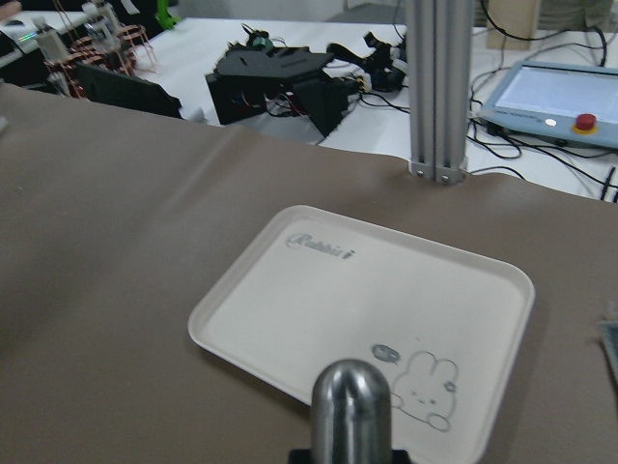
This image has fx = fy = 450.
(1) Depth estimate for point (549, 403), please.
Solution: 364 mm
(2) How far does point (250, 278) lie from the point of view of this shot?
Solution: 522 mm
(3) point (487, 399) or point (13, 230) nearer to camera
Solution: point (487, 399)
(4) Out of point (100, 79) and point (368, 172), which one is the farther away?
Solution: point (100, 79)
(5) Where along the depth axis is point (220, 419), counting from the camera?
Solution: 407 mm
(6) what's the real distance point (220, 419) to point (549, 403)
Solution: 282 mm
